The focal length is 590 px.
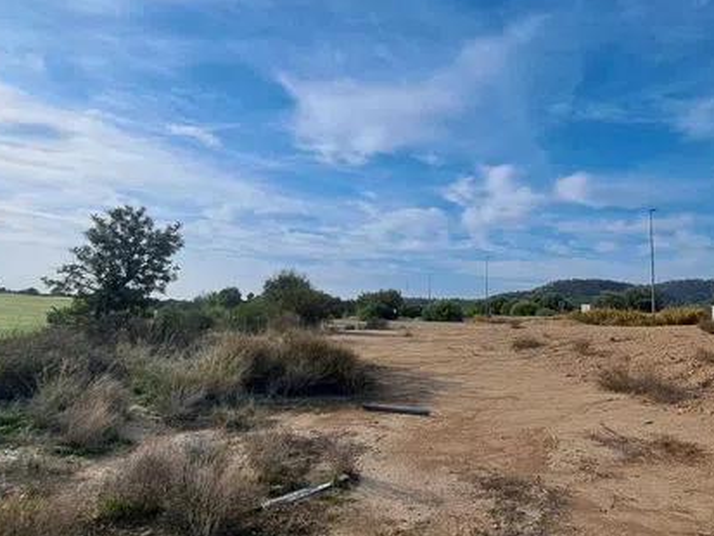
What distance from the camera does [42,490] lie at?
5.80 m

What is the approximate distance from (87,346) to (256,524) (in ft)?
28.8

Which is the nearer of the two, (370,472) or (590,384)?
(370,472)

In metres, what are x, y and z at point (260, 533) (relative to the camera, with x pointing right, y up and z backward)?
(-0.78, -2.17, -4.97)

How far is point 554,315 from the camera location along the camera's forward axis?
47323 millimetres

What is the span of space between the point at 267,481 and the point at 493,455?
116 inches

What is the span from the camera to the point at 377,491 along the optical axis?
6154mm

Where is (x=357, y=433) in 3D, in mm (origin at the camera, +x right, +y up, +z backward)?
(18, -2453, -8856)

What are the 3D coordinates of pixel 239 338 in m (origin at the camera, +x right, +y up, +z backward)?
(-2.59, -1.57, -13.58)

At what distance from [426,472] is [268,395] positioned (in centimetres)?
561

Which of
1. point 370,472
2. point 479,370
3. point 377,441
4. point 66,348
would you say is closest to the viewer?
point 370,472

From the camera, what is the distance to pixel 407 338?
2668 centimetres

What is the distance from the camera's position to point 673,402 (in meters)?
10.1

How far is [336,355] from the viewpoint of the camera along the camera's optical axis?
12936mm

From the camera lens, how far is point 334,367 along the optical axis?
12.7 metres

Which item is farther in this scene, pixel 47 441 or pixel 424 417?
pixel 424 417

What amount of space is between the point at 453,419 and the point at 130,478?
5.54m

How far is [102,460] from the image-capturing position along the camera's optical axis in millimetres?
7345

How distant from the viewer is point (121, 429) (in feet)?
28.9

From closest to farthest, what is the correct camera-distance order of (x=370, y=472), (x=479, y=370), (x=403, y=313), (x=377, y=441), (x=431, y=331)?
(x=370, y=472) < (x=377, y=441) < (x=479, y=370) < (x=431, y=331) < (x=403, y=313)

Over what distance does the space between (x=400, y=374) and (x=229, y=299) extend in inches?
693

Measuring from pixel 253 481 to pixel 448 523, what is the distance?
188 cm

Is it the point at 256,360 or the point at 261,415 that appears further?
the point at 256,360
